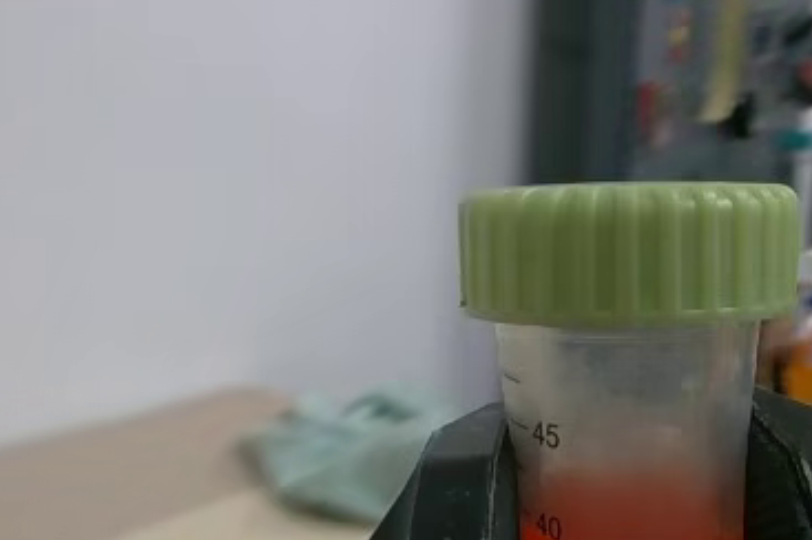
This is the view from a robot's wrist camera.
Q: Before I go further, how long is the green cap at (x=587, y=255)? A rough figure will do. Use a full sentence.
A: The real-world length of the green cap at (x=587, y=255) comes to approximately 3 centimeters.
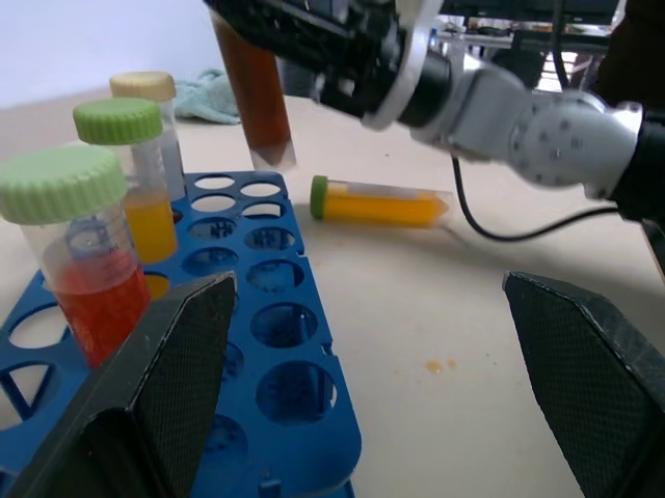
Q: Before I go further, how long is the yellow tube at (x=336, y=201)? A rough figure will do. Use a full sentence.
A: The real-world length of the yellow tube at (x=336, y=201) comes to approximately 11 centimeters.
